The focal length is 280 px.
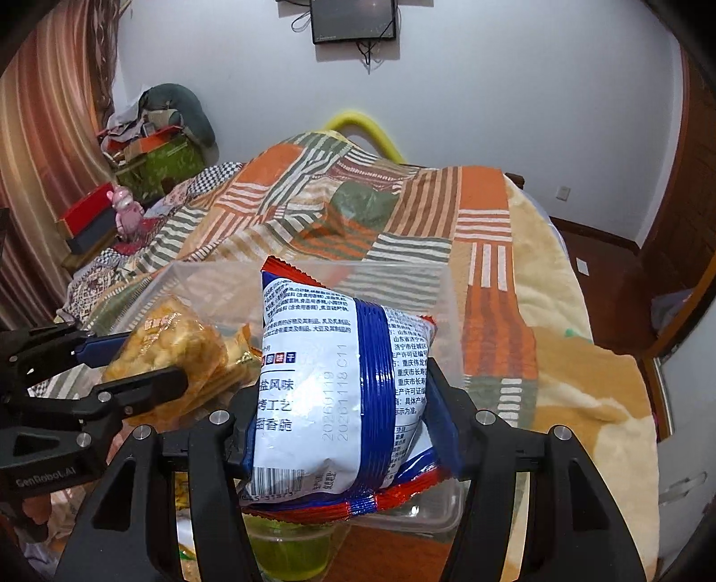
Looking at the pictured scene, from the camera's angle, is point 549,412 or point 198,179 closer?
point 549,412

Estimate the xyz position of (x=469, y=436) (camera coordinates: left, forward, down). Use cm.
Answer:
(-3.5, 6.9, 4.1)

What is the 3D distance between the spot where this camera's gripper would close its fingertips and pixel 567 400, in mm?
170

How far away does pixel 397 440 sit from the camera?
81mm

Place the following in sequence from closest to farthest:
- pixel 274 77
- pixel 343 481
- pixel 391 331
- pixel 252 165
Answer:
pixel 343 481
pixel 391 331
pixel 252 165
pixel 274 77

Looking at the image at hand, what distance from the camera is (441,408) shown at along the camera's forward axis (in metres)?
0.081

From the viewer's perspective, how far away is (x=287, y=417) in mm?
74

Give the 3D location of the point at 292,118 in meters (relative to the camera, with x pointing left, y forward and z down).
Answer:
(0.317, 1.270, -0.981)

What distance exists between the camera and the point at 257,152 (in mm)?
1446

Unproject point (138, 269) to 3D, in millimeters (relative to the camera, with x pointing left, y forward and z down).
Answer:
(429, 438, -57)

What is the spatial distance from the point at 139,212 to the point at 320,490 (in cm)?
117.3

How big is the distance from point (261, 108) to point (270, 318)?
162.7 centimetres

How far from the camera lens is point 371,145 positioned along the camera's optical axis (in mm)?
1315

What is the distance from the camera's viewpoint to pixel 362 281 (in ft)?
0.692

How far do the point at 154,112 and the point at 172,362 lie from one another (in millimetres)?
1867

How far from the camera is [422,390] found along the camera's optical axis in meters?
0.091

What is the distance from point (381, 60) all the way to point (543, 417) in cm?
148.0

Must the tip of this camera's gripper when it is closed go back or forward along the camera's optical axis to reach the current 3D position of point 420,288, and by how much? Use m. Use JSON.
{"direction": "forward", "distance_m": 0.063}

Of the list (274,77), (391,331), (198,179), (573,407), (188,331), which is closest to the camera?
(391,331)

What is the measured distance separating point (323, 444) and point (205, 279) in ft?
0.699

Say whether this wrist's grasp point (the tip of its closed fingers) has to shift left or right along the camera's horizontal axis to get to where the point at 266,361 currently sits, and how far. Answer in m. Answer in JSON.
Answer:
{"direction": "left", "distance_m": 0.028}

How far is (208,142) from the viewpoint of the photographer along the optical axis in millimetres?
1347

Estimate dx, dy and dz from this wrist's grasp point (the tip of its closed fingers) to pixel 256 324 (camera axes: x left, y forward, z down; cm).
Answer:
(9.3, 13.3, -1.0)

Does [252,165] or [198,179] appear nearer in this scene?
[252,165]

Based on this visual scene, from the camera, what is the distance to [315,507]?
0.073 m

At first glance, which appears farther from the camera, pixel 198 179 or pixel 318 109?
pixel 318 109

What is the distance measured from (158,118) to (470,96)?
1742 mm
